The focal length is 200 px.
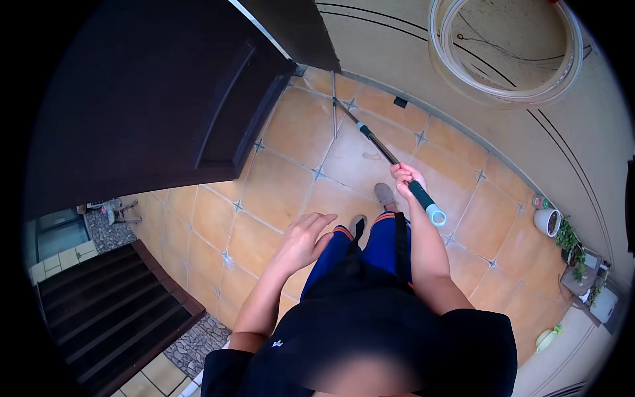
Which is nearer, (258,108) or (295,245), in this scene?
(295,245)

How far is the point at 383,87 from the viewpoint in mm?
1107

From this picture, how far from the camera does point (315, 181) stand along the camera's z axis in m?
1.326

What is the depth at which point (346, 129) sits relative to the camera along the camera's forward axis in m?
1.234

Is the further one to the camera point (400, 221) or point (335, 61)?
point (335, 61)

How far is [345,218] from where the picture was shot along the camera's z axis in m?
1.316

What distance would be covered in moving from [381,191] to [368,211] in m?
0.161

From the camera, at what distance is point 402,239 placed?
0.503 meters

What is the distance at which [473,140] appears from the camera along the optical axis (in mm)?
1058

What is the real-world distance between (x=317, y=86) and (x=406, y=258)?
1242 mm

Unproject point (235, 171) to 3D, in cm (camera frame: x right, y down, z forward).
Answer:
(-68.6, -24.5, 131.9)

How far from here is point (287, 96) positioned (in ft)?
4.117

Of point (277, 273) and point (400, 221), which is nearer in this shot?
point (277, 273)

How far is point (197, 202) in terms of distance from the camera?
1.535m

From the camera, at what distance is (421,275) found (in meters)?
0.361

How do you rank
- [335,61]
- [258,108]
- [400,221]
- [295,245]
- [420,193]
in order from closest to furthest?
1. [295,245]
2. [420,193]
3. [400,221]
4. [335,61]
5. [258,108]

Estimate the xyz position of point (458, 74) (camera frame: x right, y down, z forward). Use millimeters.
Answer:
(378, -393, 419)

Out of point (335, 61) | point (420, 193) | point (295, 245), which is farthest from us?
point (335, 61)

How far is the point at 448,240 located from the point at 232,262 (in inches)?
66.50

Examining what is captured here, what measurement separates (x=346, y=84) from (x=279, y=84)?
17.76 inches

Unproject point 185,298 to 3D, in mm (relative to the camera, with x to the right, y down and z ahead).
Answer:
(-1715, 1085, 1713)

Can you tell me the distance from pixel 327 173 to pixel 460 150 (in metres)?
0.893

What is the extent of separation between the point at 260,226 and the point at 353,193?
683 mm
